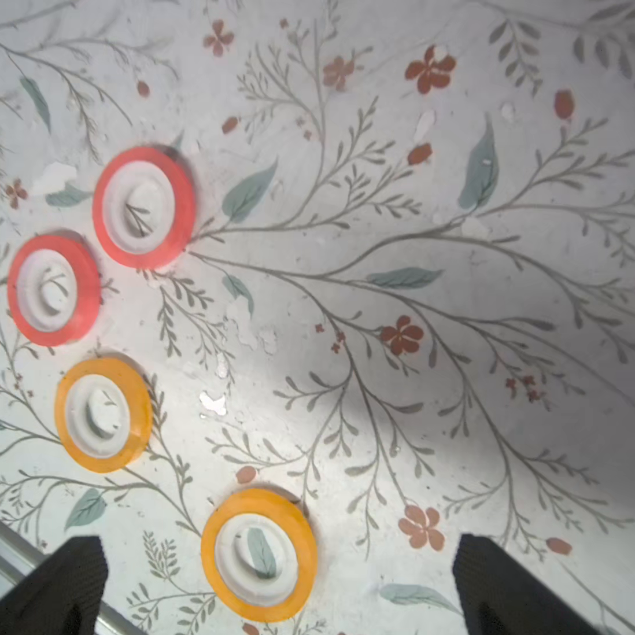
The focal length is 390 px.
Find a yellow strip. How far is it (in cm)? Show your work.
Pixel: (262, 502)
Edge pixels: (259, 488), (259, 621)
Size in pixels = 621 - 488 = 133 px
Actual size ~ 5.9 cm
Distance = focal length * actual size / size in pixels = 390 * 5.9 / 133 = 17.3 cm
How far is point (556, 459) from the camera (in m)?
0.146
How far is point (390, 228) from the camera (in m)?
0.159
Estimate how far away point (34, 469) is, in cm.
22.2
